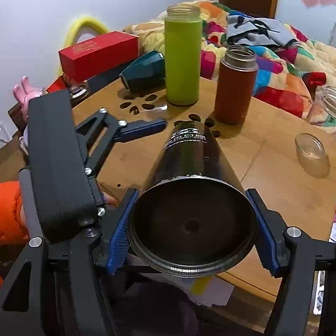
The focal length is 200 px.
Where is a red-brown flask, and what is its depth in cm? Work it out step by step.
Pixel: (235, 85)
Edge pixels: (217, 82), (253, 89)
Span in pixels = √((253 − 217)² + (89 − 82)²) = 37 px
Actual span ≈ 5.8 cm
Depth = focal length × actual span ÷ span in pixels = 200 × 5.8 ÷ 37 = 31.4 cm
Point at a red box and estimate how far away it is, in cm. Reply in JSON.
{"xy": [97, 54], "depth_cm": 56.6}
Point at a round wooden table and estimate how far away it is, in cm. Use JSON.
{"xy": [275, 160], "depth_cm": 29.6}
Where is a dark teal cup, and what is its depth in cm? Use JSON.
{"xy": [142, 74], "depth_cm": 37.3}
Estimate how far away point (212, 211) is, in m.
0.098
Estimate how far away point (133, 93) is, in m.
0.404
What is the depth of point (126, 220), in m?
0.088
